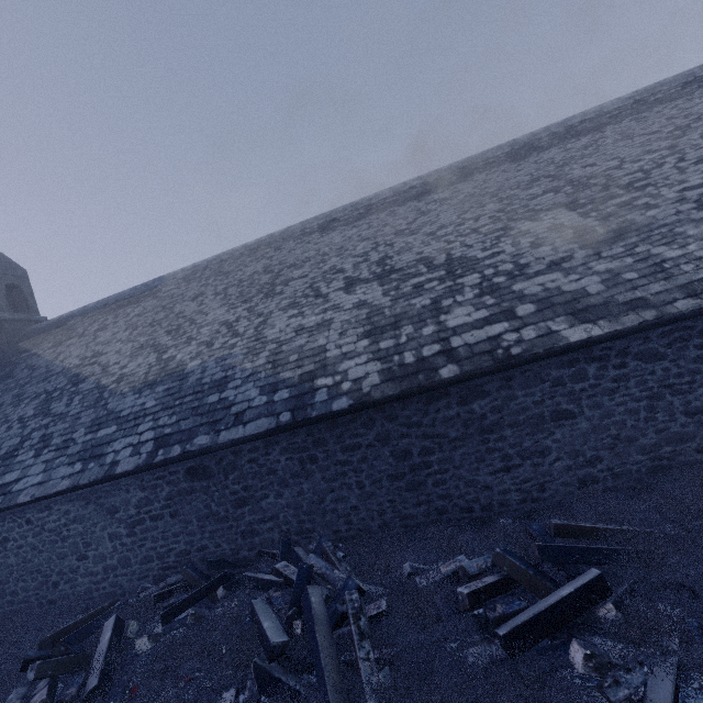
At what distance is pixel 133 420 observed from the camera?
8.40 m

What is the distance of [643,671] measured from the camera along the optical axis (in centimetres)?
321

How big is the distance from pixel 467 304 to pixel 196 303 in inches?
344

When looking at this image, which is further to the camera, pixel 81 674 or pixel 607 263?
pixel 607 263

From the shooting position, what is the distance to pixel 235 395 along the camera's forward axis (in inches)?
305

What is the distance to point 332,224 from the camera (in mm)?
12648

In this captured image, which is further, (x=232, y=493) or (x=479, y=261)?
(x=479, y=261)

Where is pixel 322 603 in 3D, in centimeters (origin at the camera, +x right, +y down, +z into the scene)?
(-40, 347, 484)

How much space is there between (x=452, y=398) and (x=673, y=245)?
4.98 meters

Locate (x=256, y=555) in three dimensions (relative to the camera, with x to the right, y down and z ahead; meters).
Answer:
(-1.92, 4.11, 7.09)

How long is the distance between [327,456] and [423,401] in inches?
83.1

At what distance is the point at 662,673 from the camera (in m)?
3.16

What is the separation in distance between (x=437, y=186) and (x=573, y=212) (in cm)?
497

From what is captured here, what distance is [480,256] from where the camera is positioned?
27.1 feet

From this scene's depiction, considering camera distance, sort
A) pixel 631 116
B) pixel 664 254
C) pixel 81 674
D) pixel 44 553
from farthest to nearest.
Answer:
1. pixel 631 116
2. pixel 44 553
3. pixel 664 254
4. pixel 81 674

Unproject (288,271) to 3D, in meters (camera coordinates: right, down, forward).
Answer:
(-1.99, -2.51, 11.06)

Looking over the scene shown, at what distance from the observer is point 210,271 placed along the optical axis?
1327cm

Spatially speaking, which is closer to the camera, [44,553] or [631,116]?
[44,553]

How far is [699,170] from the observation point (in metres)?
7.71

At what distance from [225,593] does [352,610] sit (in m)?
3.34

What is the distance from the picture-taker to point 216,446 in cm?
694

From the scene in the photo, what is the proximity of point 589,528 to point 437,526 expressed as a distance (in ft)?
7.52

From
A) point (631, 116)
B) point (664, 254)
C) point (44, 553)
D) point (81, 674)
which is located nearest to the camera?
point (81, 674)
